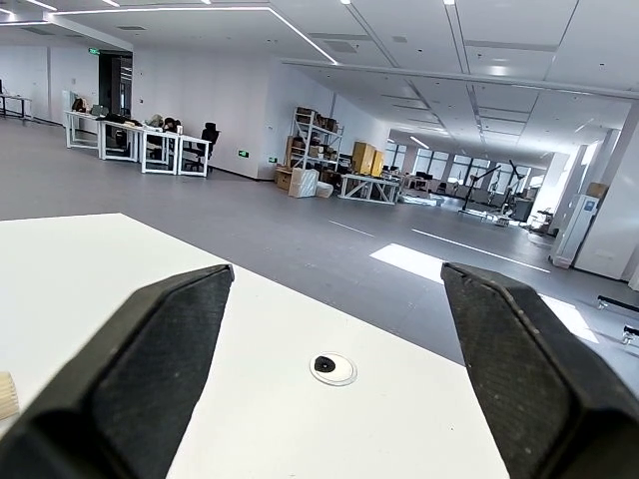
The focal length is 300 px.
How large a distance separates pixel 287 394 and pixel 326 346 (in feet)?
0.317

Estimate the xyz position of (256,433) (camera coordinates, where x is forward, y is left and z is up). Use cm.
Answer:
(26.5, 6.7, -15.7)

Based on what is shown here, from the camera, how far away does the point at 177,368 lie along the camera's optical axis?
72mm

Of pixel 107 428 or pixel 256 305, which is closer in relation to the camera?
pixel 107 428

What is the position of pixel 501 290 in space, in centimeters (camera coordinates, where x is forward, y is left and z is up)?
(6.9, -3.8, -0.8)

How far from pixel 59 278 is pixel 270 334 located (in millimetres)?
311

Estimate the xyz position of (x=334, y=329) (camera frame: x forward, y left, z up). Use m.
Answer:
(0.439, -0.004, -0.110)

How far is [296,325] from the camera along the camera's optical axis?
43.0 cm

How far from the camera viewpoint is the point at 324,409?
0.994 ft

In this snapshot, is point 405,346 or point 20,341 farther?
point 405,346

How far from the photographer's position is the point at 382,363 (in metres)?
0.387

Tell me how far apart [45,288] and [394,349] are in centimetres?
47.3

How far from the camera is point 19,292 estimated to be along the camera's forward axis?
380mm

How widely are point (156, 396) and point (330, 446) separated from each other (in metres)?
0.246

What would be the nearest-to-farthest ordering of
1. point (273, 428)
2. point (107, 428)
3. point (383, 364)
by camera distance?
1. point (107, 428)
2. point (273, 428)
3. point (383, 364)

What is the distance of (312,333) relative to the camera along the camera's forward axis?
0.421 metres

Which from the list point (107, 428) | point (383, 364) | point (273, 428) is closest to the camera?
point (107, 428)

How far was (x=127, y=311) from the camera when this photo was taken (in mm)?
64

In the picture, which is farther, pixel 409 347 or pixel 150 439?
pixel 409 347

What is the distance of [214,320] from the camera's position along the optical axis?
3.55 inches

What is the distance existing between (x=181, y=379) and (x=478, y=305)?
0.247ft

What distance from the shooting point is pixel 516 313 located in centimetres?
6.2
